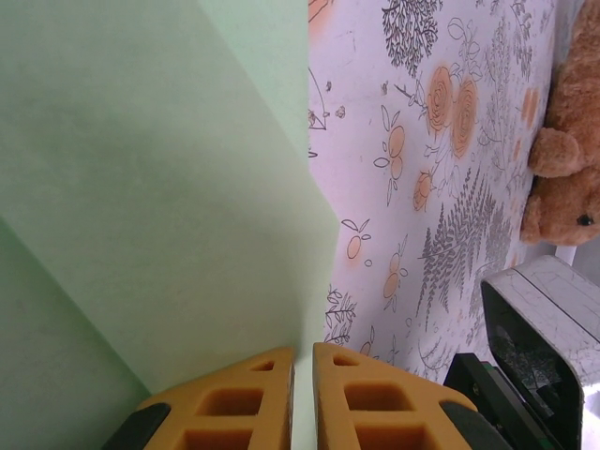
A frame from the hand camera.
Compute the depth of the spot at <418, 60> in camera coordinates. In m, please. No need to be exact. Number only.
0.13
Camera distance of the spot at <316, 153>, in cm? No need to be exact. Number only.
10
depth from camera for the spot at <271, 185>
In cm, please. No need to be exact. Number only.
8
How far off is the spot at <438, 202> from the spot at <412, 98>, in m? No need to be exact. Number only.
0.07
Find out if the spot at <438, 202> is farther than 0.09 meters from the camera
Yes
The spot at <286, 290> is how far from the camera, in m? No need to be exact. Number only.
0.09
